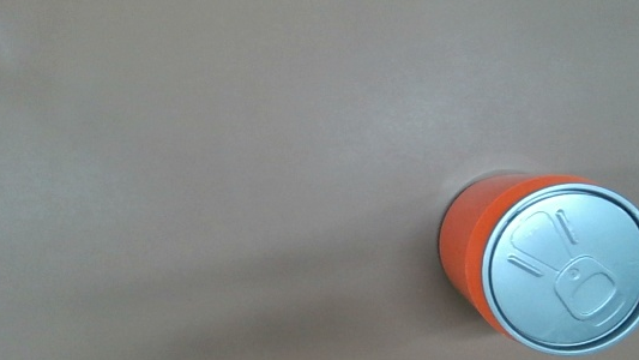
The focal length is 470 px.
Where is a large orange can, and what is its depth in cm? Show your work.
Position in the image: (553, 257)
Edge pixels: (510, 336), (588, 180)
Size in the image = √((588 - 510)² + (336 - 180)²) = 174 px
Actual size ≈ 16.3 cm
Distance = focal length · actual size / size in the image = 470 · 16.3 / 174 = 44.0 cm
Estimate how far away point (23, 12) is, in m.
0.622
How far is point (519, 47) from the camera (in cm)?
59.7
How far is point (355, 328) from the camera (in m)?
0.655
